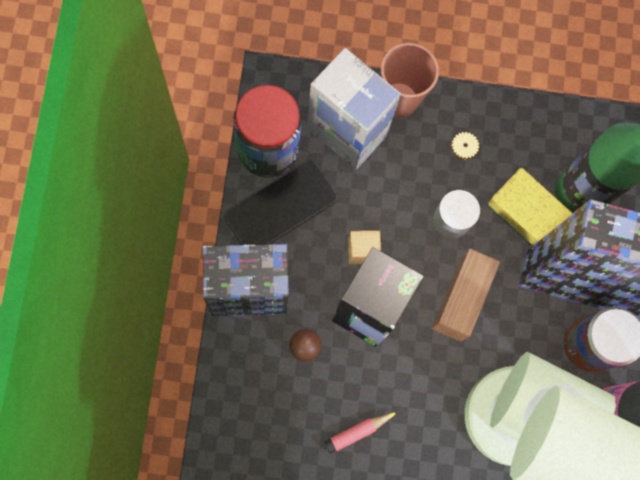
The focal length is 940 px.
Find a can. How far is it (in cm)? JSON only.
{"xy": [603, 340], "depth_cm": 117.7}
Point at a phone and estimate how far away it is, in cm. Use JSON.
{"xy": [281, 205], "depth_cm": 130.1}
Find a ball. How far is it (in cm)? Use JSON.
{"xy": [305, 345], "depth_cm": 122.6}
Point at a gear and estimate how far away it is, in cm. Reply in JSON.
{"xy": [463, 150], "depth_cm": 133.0}
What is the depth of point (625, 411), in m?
1.093
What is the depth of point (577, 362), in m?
1.255
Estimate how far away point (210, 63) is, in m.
2.013
